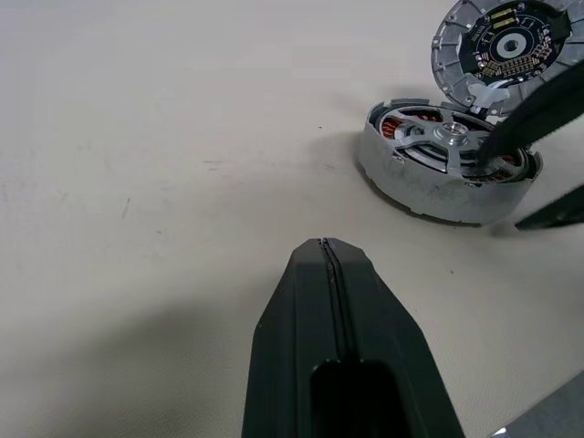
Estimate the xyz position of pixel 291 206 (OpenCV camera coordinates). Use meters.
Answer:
(0.000, -0.007, 0.178)

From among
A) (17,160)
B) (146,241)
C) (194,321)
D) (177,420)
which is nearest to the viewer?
(177,420)

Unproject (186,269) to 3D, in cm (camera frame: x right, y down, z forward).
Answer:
(-4.2, 1.9, 14.2)

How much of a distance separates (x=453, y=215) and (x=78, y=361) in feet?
0.56

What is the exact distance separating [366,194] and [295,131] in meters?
0.07

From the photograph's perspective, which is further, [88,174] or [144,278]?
[88,174]

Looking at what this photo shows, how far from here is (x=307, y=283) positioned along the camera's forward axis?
0.235ft

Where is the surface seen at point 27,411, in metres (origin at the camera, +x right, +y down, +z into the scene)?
(-0.074, 0.053, 0.099)

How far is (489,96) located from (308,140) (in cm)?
11.6

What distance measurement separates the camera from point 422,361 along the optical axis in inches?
2.39

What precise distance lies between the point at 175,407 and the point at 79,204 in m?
0.11

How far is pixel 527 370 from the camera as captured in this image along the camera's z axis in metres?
0.13

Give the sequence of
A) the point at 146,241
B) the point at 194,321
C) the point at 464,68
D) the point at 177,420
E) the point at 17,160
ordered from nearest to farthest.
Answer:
1. the point at 177,420
2. the point at 194,321
3. the point at 146,241
4. the point at 17,160
5. the point at 464,68

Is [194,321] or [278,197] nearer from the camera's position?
[194,321]

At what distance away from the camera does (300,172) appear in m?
0.20

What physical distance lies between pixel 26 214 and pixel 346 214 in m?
0.14

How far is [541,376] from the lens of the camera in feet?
0.42

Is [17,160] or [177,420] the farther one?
[17,160]

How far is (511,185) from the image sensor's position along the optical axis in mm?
173

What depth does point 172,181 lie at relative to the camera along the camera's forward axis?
0.595 feet

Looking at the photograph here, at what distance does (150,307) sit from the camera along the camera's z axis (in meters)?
0.13

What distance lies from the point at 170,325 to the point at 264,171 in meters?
0.10

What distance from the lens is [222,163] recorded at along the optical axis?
196mm
